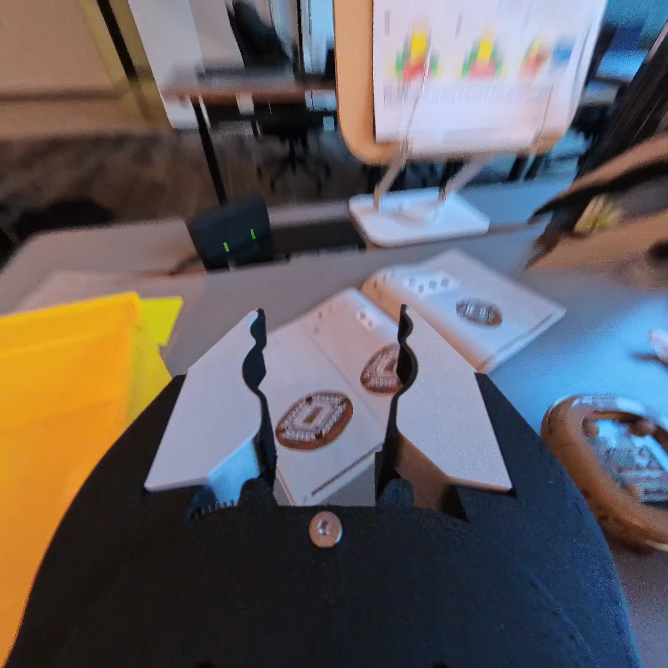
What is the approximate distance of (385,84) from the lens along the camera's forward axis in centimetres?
32.5

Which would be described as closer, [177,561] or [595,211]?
[177,561]

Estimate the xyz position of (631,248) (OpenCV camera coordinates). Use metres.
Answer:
(0.166, -0.048, 0.156)

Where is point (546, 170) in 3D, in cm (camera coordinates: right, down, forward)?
(189.8, -146.0, 250.0)

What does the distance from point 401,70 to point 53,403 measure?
49.2 cm

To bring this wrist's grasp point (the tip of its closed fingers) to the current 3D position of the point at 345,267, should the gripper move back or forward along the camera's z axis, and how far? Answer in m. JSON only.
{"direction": "forward", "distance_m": 0.262}

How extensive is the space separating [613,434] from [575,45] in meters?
0.47

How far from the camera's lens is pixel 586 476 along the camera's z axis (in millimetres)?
179

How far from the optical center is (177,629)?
0.04 meters

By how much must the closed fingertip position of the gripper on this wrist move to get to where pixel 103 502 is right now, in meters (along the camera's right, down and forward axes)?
(-0.047, 0.049, -0.095)

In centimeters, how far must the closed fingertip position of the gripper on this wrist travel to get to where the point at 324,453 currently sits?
14.2

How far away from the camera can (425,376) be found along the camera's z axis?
8.9 cm

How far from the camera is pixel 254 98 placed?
1.19m

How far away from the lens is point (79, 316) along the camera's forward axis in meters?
0.21

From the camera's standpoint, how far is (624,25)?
202.2 cm

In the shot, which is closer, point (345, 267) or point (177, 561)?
point (177, 561)

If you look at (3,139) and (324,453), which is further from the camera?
(3,139)

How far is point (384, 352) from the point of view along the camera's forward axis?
302 millimetres

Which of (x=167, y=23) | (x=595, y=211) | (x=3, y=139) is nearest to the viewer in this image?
(x=595, y=211)

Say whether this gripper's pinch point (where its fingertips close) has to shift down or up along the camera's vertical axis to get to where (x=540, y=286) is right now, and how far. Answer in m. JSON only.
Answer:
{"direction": "up", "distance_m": 0.051}

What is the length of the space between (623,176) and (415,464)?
0.787 ft

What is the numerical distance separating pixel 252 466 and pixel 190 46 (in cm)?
460.9

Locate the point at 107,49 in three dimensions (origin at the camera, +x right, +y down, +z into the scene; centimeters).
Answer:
(-380.0, -477.4, 469.9)

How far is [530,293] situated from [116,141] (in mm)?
4487

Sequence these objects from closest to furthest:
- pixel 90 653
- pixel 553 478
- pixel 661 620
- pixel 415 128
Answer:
1. pixel 90 653
2. pixel 553 478
3. pixel 661 620
4. pixel 415 128

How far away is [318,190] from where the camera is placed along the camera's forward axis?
7.750 feet

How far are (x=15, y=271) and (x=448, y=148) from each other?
61.6 cm
